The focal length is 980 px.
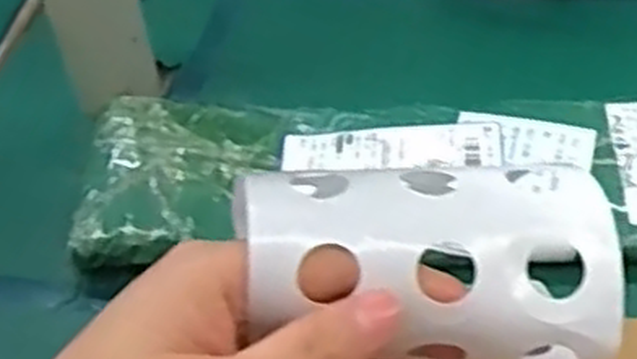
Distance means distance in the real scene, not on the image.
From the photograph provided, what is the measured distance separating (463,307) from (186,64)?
0.45 meters

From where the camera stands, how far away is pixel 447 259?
29.0 centimetres

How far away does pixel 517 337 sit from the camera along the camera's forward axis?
293mm

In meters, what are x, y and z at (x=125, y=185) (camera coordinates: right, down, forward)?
(-0.107, 0.003, 0.560)

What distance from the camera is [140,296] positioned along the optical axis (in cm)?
28.1

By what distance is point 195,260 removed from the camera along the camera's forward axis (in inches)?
11.09

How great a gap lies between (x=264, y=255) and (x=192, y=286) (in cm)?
2.1

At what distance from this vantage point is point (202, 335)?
274 mm

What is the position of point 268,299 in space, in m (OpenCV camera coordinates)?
(-0.014, 0.034, 0.283)

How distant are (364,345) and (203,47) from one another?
470 millimetres

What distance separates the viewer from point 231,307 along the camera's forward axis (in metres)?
0.28

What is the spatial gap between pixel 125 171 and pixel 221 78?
0.492 feet

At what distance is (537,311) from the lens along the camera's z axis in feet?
0.95

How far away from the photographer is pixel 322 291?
28.4cm

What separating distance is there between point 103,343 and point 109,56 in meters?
0.37

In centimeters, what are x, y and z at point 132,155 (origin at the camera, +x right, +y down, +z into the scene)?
(-10.5, -1.4, 57.0)

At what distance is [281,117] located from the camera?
602 mm

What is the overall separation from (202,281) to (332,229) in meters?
0.04
